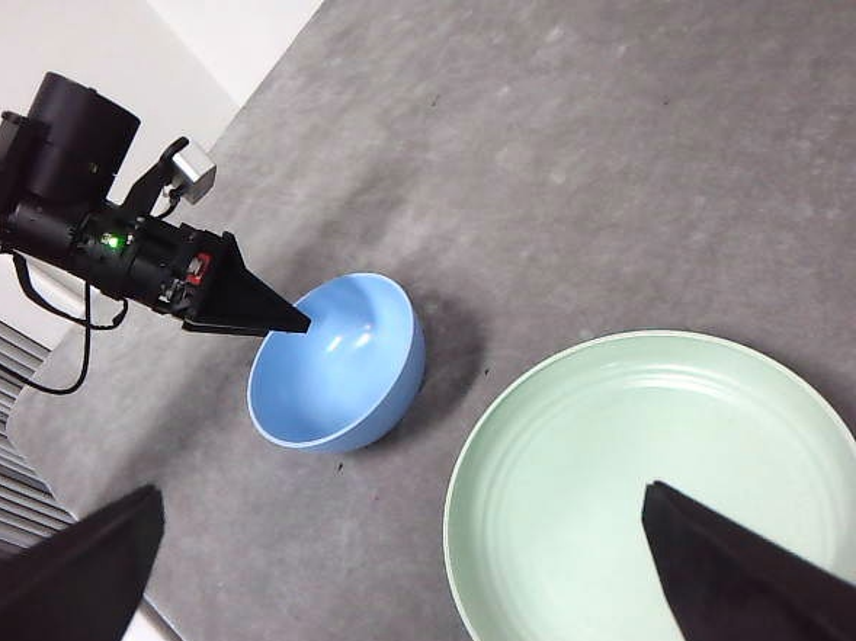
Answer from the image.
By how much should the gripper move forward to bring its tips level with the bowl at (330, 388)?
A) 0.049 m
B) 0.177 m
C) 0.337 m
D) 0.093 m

C

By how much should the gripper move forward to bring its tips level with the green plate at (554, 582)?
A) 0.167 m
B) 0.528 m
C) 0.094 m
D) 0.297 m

A

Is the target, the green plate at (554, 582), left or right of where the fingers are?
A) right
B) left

A

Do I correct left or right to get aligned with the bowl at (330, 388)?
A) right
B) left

B

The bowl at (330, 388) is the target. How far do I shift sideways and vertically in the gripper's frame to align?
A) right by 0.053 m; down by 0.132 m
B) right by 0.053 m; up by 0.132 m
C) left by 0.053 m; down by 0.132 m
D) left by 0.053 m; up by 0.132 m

C

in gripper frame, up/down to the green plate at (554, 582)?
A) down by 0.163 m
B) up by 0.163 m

A

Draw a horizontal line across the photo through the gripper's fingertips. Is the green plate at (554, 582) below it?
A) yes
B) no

A

